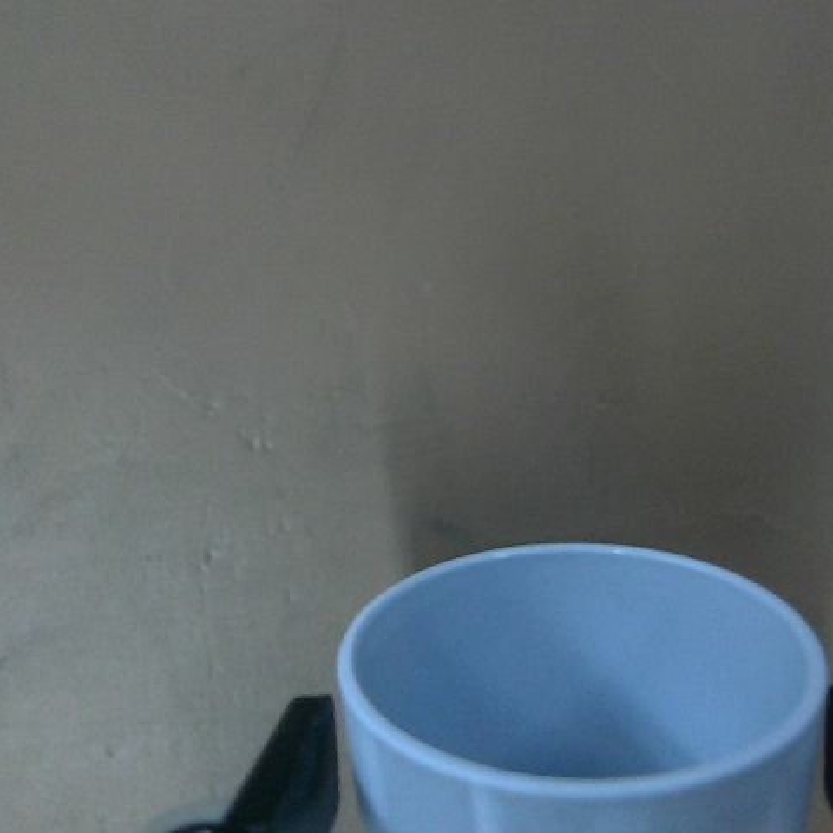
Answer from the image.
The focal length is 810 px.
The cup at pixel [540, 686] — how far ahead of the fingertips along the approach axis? 0.009 m
